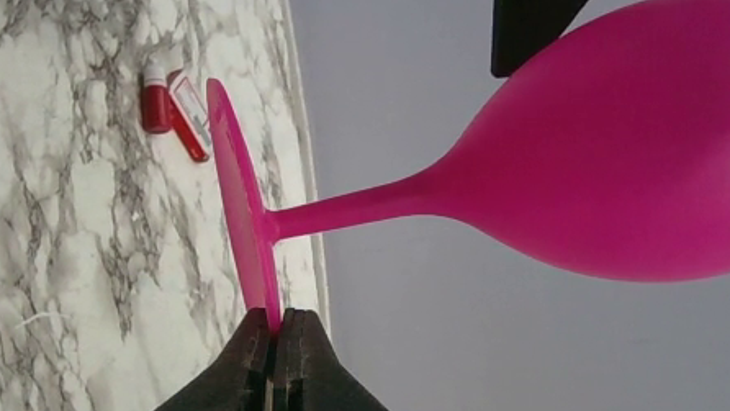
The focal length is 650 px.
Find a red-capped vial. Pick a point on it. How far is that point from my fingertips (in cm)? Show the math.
Where the fingertips would meet: at (279, 318), depth: about 14.9 cm
Red-capped vial: at (154, 100), depth: about 49.4 cm
Forward = object depth - fingertip depth = 49.4 - 14.9 = 34.5 cm
Right of the fingertips: about -11.2 cm
Down from the fingertips: about -12.4 cm
Distance = sqrt(forward^2 + right^2 + down^2) = sqrt(34.5^2 + (-11.2)^2 + (-12.4)^2) = 38.3 cm
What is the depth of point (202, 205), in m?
0.552
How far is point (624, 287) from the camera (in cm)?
64.1
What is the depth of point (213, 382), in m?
0.097
